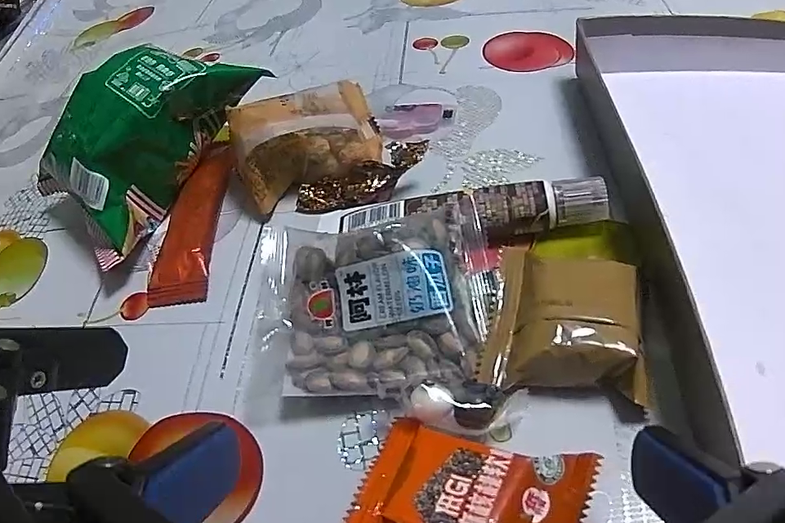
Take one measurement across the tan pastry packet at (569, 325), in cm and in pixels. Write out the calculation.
True size: about 5.2 cm
Opposite edges: (498, 316), (640, 334)
Size in the image = sqrt((640 - 498)^2 + (334 - 316)^2) = 143 px
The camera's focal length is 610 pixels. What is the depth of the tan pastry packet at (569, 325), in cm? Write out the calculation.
Depth = focal length * true size / size in the image = 610 * 5.2 / 143 = 22.2 cm
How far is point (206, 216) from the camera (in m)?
0.290
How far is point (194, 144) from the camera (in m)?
0.299
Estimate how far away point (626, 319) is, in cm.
20.6
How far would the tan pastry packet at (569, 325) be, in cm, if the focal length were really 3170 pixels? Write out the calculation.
Depth = focal length * true size / size in the image = 3170 * 5.2 / 143 = 115.3 cm
